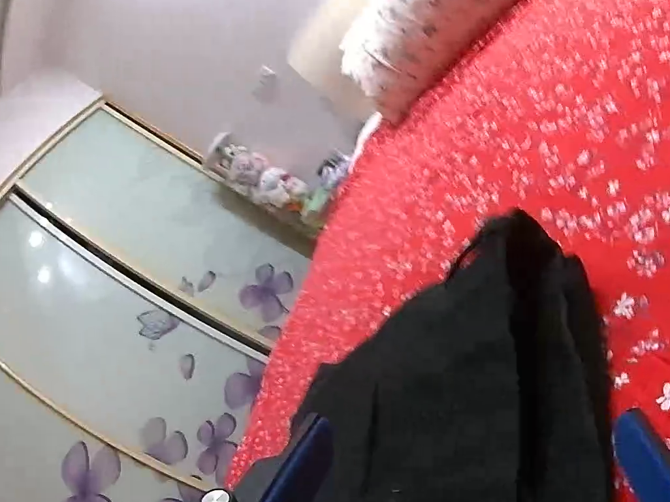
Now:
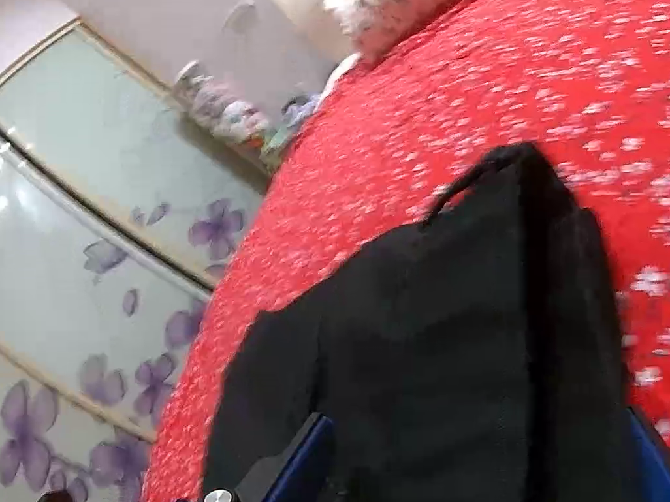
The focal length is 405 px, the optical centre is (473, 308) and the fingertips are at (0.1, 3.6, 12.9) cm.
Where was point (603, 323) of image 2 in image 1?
[576, 348]
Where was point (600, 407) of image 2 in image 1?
[583, 407]
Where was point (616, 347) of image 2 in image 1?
[594, 363]
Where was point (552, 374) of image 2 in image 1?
[541, 386]
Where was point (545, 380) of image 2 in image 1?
[536, 391]
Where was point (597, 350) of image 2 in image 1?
[573, 368]
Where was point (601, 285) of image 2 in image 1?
[576, 317]
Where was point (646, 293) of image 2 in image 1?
[622, 315]
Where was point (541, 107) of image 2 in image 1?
[543, 160]
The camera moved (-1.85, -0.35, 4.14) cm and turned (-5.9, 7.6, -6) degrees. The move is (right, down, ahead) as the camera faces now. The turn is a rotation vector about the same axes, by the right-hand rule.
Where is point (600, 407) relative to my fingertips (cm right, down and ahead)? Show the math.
Same point in image 1: (583, 407)
Lens distortion: small
With the camera's turn undone = (583, 407) rotated by (5.9, -7.6, 6) degrees = (517, 370)
Disparity in x = 517 - 600 = -83 px
Pixels from centre = 517 - 473 = 44 px
Depth = (focal length * move right - pixels from centre * move ahead) / disparity = (405 * (-1.85) - 44 * 4.14) / (-83) = (-749.25 - 182.16) / (-83) = -931.41 / (-83) = 11.2 cm
Right of the camera ~ 3.7 cm
Down from the camera ~ 2.9 cm
Offset = (right, down, depth) - fingertips = (3.7, 2.9, 11.2) - (0.1, 3.6, 12.9) = (3.6, -0.7, -1.7) cm
If I closed now, would that point be between the fingertips? maybe
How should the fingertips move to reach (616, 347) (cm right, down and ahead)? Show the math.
Same point in image 1: (594, 363)
Lens distortion: small
With the camera's turn undone = (594, 363) rotated by (5.9, -7.6, 6) degrees = (533, 329)
Disparity in x = 533 - 616 = -83 px
Pixels from centre = 533 - 473 = 60 px
Depth = (focal length * move right - pixels from centre * move ahead) / disparity = (405 * (-1.85) - 60 * 4.14) / (-83) = (-749.25 - 248.4) / (-83) = -997.65 / (-83) = 12.0 cm
Right of the camera ~ 4.4 cm
Down from the camera ~ 1.2 cm
Offset = (right, down, depth) - fingertips = (4.4, 1.2, 12.0) - (0.1, 3.6, 12.9) = (4.3, -2.4, -0.9) cm
If I closed now, would that point be between the fingertips? no
